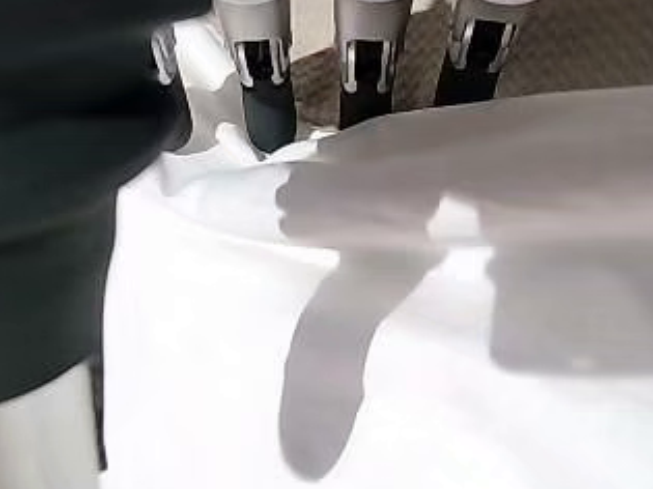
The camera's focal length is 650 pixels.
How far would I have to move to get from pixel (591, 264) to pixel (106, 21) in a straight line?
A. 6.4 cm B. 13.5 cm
B.
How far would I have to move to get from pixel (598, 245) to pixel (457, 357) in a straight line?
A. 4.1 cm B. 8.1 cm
A.
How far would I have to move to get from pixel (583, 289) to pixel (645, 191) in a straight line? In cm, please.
2.5 cm
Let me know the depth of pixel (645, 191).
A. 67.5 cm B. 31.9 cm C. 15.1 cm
C.
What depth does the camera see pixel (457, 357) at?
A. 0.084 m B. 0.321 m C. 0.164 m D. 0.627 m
C.
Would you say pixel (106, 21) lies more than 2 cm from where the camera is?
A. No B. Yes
B.
